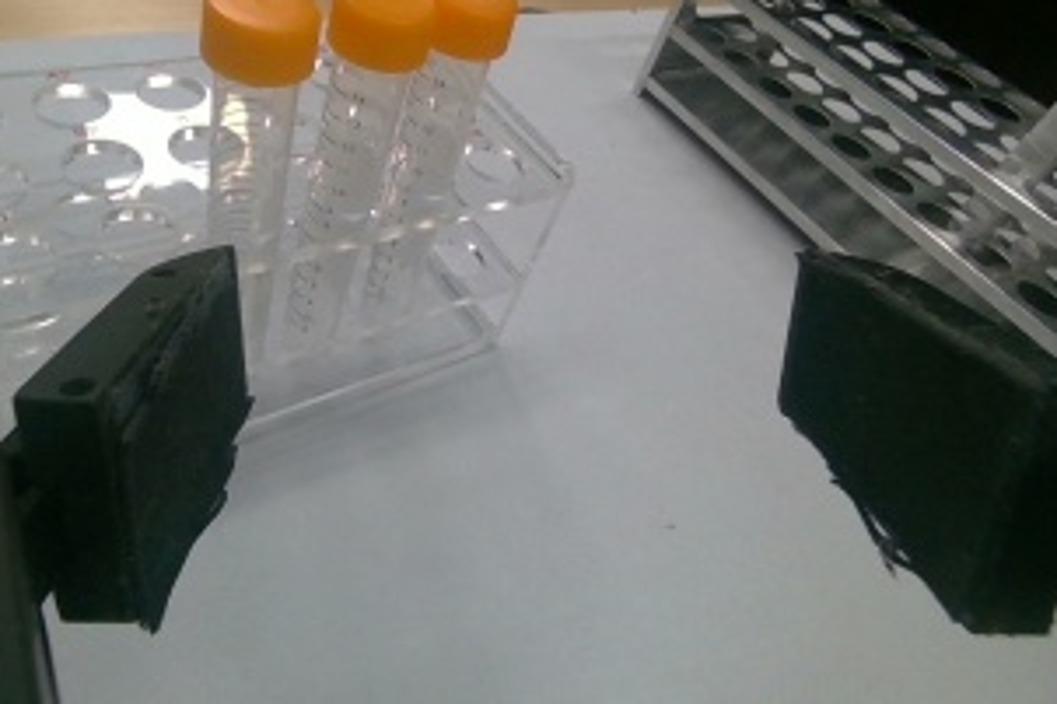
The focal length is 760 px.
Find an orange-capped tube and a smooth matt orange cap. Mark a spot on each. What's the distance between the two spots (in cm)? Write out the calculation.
Orange-capped tube: at (260, 12), depth: about 13.2 cm
Smooth matt orange cap: at (477, 1), depth: about 15.7 cm
Gap in the image plane: about 4.1 cm
Depth gap = 15.7 - 13.2 = 2.5 cm
Total distance = sqrt(gap in the image plane^2 + depth gap^2) = sqrt(4.1^2 + 2.5^2) = 4.8 cm
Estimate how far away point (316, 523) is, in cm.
19.9
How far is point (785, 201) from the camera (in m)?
0.344
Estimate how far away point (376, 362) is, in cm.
23.8
